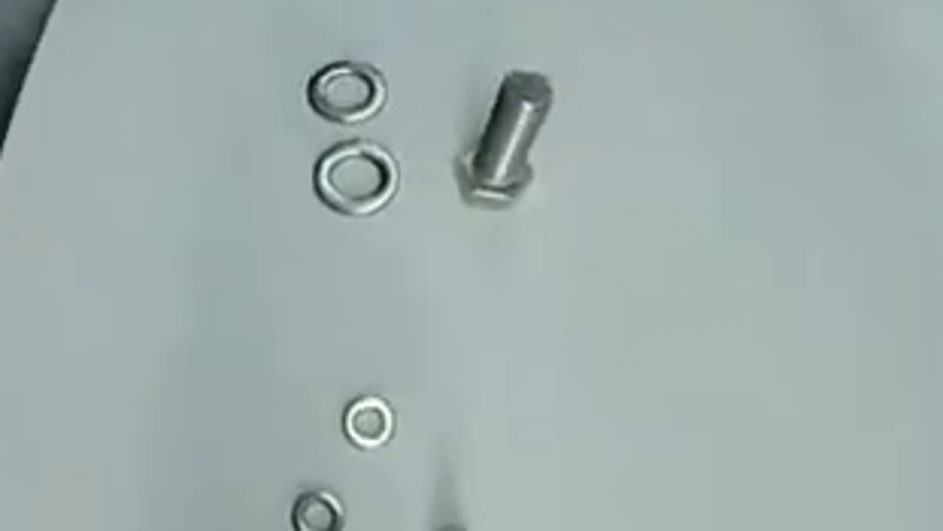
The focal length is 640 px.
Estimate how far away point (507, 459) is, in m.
0.24
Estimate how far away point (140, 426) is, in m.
0.23
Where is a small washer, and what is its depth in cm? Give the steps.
Position in the image: (344, 92)
Endpoints: (307, 92), (386, 92)
Span in the image = 386 - 307 = 79 px
True span ≈ 3.6 cm
Distance = focal length × true span / span in the image = 640 × 3.6 / 79 = 29.2 cm
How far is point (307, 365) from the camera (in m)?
0.24
